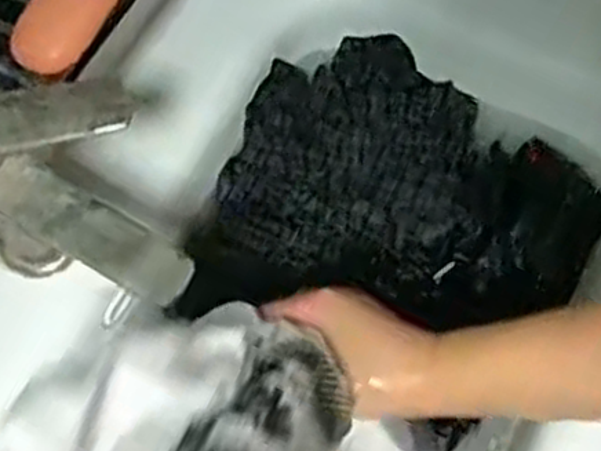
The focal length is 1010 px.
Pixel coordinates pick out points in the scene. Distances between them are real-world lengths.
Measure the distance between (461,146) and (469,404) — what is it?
0.286 metres

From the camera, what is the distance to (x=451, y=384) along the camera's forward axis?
521 millimetres

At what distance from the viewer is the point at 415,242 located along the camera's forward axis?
29.35 inches

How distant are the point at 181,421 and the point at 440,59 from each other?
1.558 feet

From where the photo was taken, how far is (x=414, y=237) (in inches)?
29.34

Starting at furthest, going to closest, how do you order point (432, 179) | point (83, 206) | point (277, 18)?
point (277, 18), point (432, 179), point (83, 206)

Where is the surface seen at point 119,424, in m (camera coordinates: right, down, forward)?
(-0.066, 0.072, 0.376)

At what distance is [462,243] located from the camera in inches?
29.16

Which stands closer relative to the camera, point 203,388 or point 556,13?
point 203,388

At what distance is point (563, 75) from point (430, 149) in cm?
11.8

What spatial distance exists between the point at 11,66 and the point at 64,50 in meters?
0.033

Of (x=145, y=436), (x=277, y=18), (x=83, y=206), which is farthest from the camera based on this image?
(x=277, y=18)

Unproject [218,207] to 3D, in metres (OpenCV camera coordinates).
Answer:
(-0.062, -0.014, 0.770)

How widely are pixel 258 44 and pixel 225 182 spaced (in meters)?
0.131

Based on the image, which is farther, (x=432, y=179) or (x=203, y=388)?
(x=432, y=179)

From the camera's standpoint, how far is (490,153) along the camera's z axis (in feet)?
2.487

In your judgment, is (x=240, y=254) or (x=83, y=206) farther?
(x=240, y=254)

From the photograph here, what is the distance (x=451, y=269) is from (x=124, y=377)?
405 millimetres

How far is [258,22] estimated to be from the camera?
0.829 meters

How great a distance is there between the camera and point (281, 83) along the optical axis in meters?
0.803

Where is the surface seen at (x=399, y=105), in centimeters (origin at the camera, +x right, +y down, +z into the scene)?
(7.6, -9.3, 77.7)

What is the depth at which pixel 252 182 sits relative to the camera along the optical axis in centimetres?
77.0

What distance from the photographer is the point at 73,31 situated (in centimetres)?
62.3
